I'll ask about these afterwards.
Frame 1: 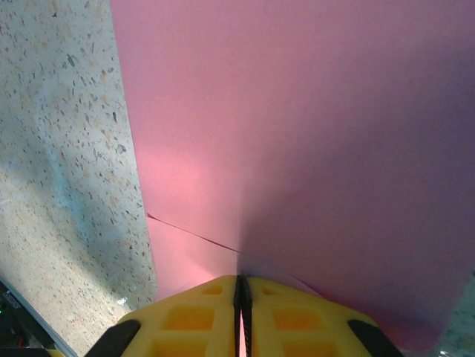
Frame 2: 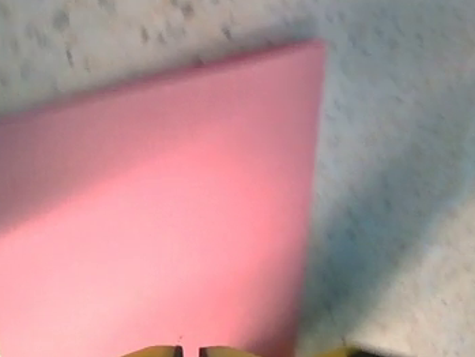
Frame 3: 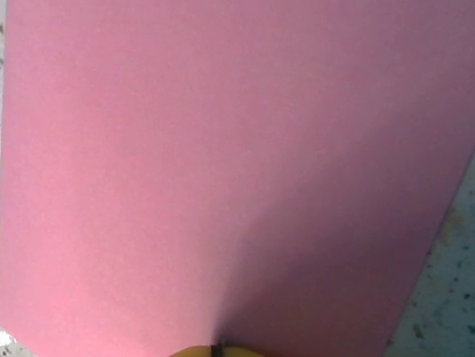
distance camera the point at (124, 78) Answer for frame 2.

4.3 in

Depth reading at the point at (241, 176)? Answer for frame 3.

3.2 in

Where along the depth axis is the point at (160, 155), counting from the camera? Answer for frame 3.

3.5 in

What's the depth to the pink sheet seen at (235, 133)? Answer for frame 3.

3.1 in

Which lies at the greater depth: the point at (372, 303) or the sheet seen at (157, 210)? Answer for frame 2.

the point at (372, 303)

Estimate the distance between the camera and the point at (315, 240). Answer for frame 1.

2.8 in

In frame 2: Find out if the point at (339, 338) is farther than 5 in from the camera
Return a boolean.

true

